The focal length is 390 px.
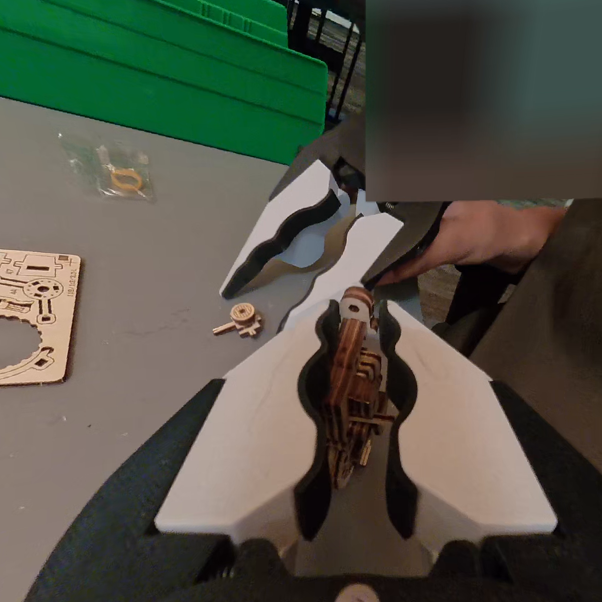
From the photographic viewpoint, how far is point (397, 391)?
0.334 feet

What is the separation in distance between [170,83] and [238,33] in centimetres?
7.1

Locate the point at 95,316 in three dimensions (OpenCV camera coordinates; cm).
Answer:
(-10.5, 1.1, 22.8)

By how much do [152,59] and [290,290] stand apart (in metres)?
0.224

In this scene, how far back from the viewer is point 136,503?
0.226 ft

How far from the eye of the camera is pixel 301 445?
7.6cm

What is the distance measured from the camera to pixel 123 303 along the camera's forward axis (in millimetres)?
240

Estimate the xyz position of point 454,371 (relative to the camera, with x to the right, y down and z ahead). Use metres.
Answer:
(0.038, 0.018, 0.091)

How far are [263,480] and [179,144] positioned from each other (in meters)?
0.389

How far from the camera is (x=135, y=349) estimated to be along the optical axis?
218 millimetres

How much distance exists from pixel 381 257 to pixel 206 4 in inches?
17.42

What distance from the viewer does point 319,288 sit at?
221mm

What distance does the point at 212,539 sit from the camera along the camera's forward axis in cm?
6.2

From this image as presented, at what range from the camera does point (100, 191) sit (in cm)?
31.0

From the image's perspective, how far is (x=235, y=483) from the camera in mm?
70

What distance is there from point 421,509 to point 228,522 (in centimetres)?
3.3

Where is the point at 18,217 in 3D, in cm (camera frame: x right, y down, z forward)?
(-16.2, -4.6, 27.1)

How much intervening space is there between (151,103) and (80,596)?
39.7 cm
